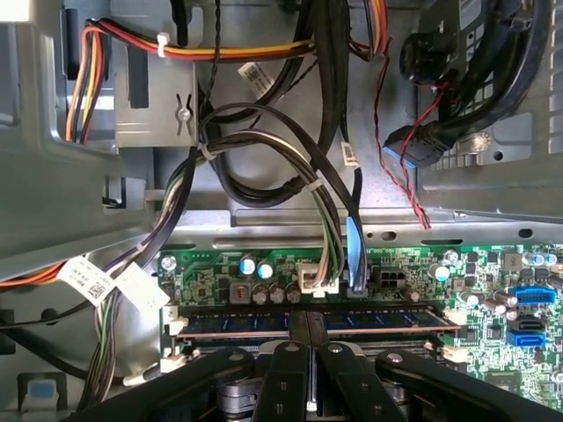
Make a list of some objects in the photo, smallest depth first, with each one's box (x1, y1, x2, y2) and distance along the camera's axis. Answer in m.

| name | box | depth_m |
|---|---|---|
| black cable bundle | [428, 1, 552, 140] | 0.106 |
| black cable bundle | [450, 0, 521, 117] | 0.121 |
| black cable bundle | [212, 0, 350, 208] | 0.124 |
| orange and yellow wire | [351, 0, 389, 60] | 0.155 |
| orange and yellow wire | [0, 262, 64, 287] | 0.155 |
| black cable bundle | [172, 103, 368, 290] | 0.160 |
| black cable bundle | [213, 0, 312, 124] | 0.160 |
| orange and yellow wire | [64, 19, 314, 142] | 0.169 |
| black cable bundle | [333, 2, 362, 207] | 0.197 |
| blue SATA port | [506, 331, 545, 347] | 0.197 |
| blue SATA port | [508, 287, 557, 305] | 0.198 |
| black cable bundle | [3, 328, 122, 386] | 0.198 |
| green motherboard | [158, 244, 563, 411] | 0.203 |

